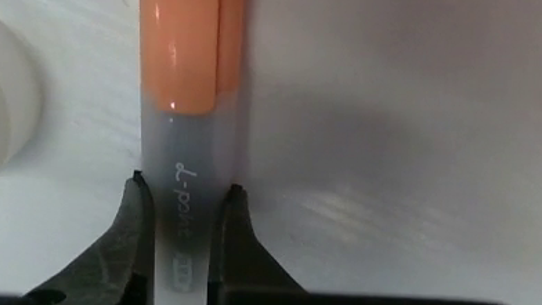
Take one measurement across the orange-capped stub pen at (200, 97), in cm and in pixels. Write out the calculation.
Actual size ≈ 2.2 cm
Endpoints: (143, 97), (235, 97)
Size in pixels = 235 − 143 = 92 px
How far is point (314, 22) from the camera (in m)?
0.130
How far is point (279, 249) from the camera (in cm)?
15.5
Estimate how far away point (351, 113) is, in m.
0.138
